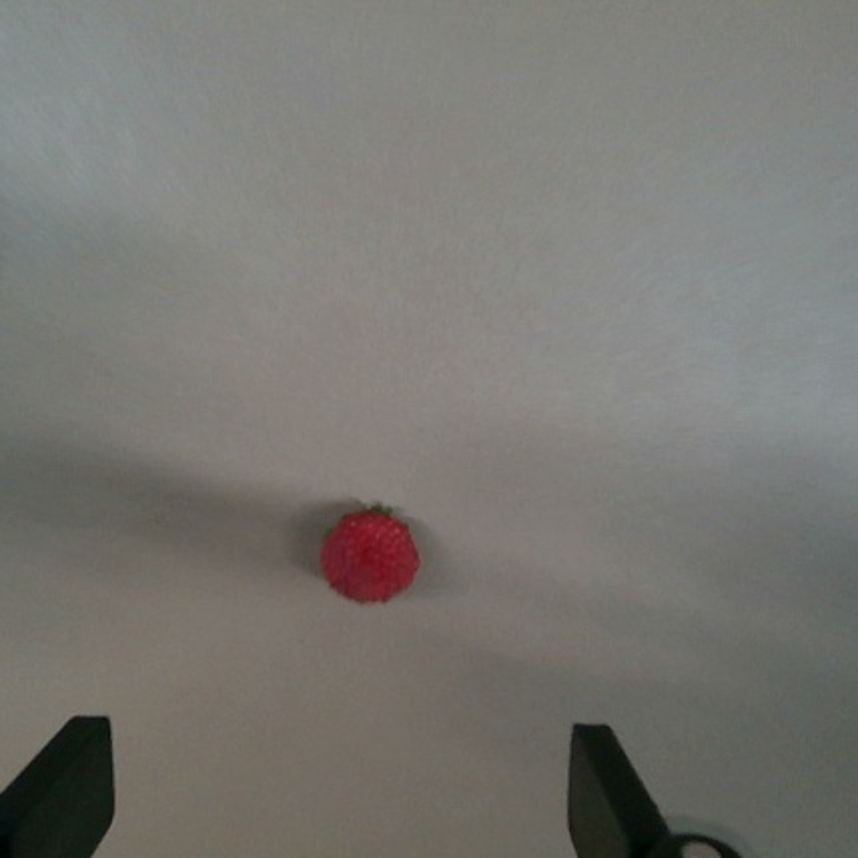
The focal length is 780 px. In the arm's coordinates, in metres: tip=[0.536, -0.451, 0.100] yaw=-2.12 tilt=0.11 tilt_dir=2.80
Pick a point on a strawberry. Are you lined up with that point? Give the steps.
Strawberry: pixel (369, 550)
Spot straight below the gripper: (353, 605)
Error right in the picture ≈ 0.005 m
Error up in the picture ≈ 0.020 m
Picture right, in the arm's axes = (cos(yaw), sin(yaw)) = (cos(-2.12), sin(-2.12)) = (-0.522, -0.853)
Picture up, in the arm's axes = (-sin(yaw), cos(yaw)) = (0.853, -0.522)
Move = error right × picture right + error up × picture up = 0.005 × (-0.522, -0.853) + 0.020 × (0.853, -0.522) = (0.014, -0.015) m
Target = tip + move = (0.536, -0.451) + (0.014, -0.015) = (0.550, -0.466) m
Distance to move = √(0.014² + (-0.015)²) = 0.021 m
Lined up (within 0.02 m)? 0.021 ≥ 0.02, so no
